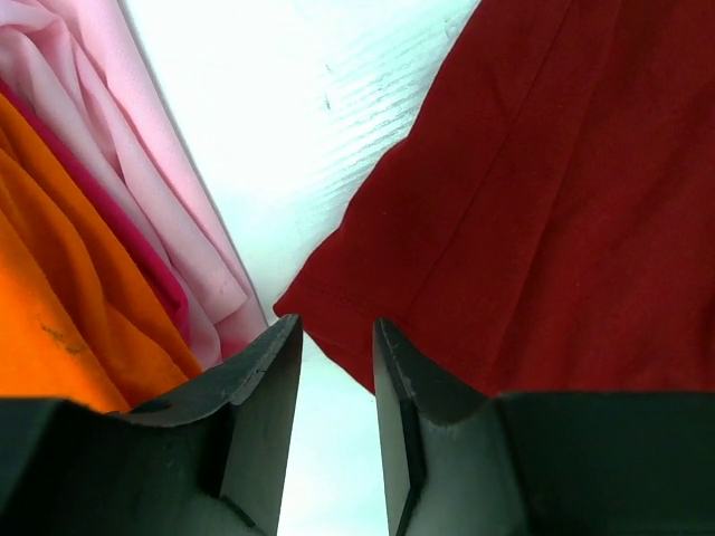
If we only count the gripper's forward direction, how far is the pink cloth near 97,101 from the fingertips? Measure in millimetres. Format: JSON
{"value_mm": 75}
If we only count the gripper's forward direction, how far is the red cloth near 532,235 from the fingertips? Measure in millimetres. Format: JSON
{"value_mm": 34}
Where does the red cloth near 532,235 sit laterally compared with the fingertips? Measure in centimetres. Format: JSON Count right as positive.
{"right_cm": 7.3}
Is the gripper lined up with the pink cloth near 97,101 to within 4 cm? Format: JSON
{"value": false}
